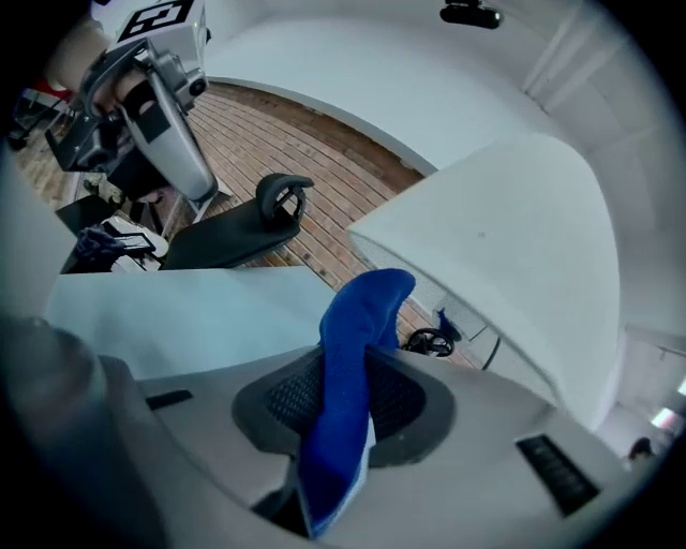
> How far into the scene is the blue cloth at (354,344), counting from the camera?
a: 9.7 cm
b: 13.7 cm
a
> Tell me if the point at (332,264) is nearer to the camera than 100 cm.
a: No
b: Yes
b
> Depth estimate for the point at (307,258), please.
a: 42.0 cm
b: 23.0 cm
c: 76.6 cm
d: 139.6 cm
c
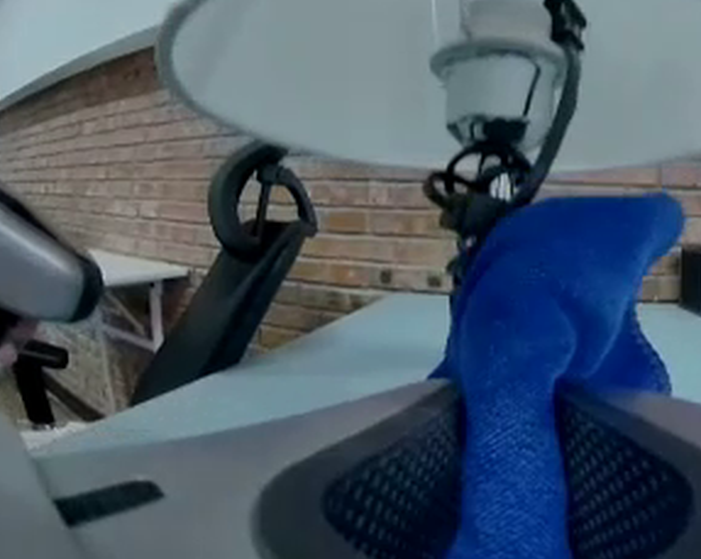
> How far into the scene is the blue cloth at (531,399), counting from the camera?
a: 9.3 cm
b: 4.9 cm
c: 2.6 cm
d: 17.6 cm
a
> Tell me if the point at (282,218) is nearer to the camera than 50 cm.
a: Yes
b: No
b
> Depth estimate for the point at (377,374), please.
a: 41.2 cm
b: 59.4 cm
a
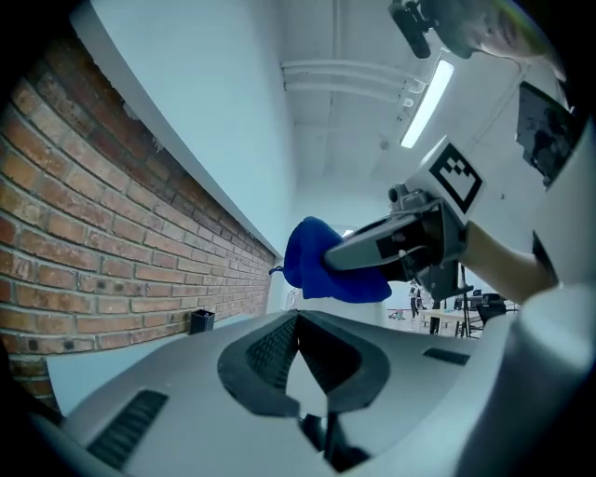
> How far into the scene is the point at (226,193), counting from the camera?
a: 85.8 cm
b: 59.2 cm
b
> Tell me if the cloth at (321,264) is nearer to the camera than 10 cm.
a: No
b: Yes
a
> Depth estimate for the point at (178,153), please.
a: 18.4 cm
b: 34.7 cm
b
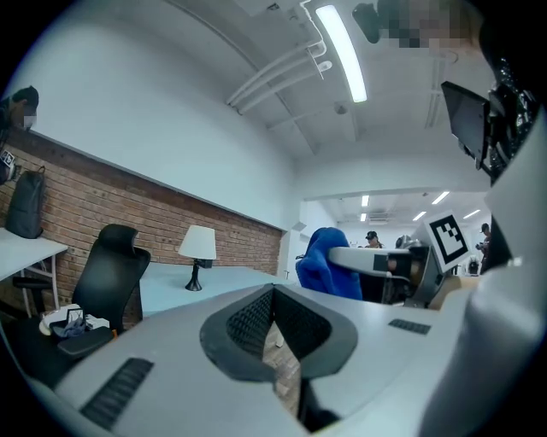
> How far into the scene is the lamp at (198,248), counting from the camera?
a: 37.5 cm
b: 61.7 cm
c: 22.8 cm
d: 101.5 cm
b
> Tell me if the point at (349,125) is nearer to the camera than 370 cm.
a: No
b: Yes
b
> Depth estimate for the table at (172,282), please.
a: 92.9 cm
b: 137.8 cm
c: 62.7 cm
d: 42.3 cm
c
